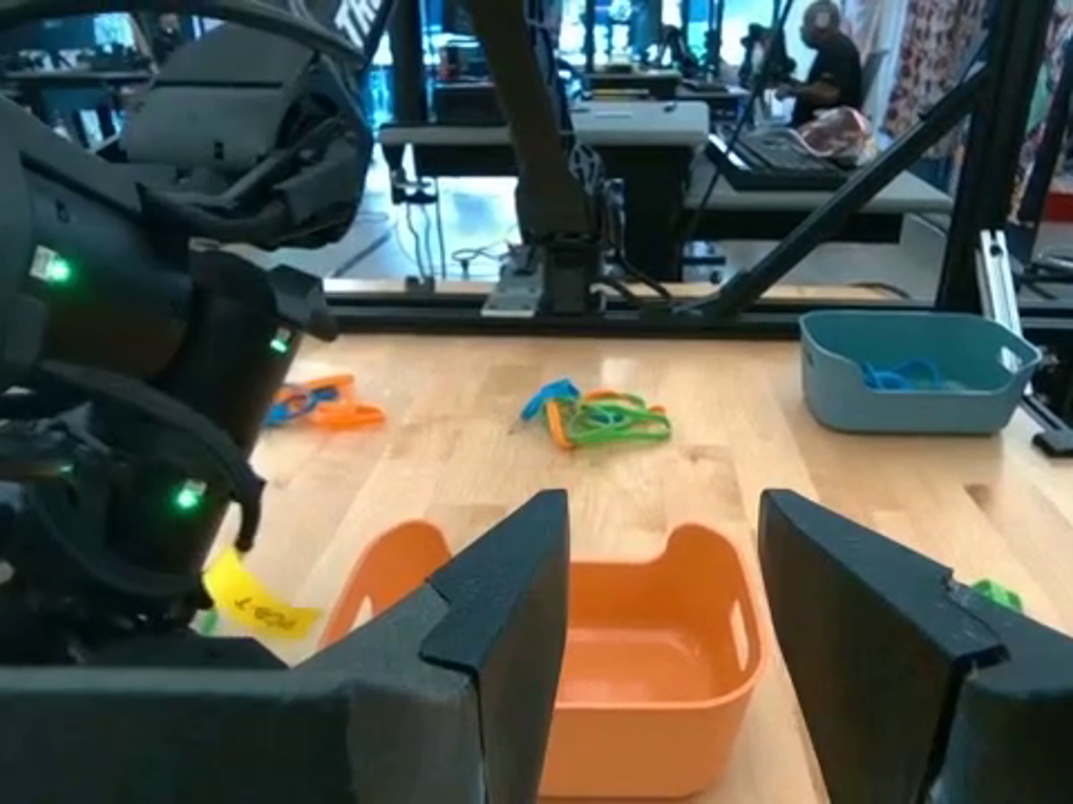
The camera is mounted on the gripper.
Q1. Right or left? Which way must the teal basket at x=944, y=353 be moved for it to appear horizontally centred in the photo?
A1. Left.

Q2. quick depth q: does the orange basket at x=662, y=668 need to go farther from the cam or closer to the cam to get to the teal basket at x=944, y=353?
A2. Farther.

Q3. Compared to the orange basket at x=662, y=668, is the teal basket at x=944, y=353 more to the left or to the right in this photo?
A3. Right.

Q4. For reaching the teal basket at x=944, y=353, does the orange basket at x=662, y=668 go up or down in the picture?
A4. Up.

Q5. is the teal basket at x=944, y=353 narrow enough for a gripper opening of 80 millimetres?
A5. No.

